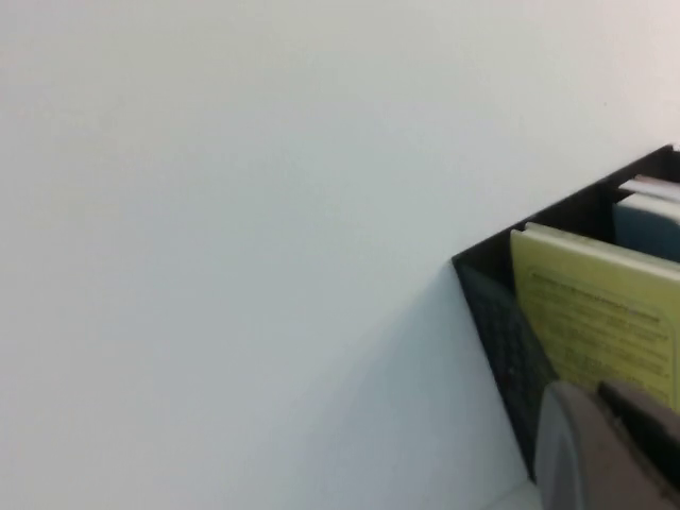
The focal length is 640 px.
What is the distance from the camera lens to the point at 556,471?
4.04 inches

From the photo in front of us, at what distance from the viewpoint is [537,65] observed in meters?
0.509

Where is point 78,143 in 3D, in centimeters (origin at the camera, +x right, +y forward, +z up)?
(-15.5, 38.9, 7.2)

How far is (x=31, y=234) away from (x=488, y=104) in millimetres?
339

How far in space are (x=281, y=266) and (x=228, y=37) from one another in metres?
0.161

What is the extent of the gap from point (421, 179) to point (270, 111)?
134 millimetres

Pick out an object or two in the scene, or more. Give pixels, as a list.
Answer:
- book stand [499,329]

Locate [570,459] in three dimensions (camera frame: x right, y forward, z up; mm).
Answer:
(33, 92, -28)

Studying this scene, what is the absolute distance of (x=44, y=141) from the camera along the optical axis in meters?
0.381

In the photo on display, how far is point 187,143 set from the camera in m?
0.416

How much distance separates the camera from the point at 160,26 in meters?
0.388

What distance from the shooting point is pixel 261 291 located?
0.473 meters

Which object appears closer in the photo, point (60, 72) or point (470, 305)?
point (60, 72)

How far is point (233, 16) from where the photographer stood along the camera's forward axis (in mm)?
404

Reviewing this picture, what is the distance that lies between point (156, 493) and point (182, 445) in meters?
0.041

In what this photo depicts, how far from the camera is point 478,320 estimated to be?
1.810ft

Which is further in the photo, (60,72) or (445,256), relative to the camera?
(445,256)
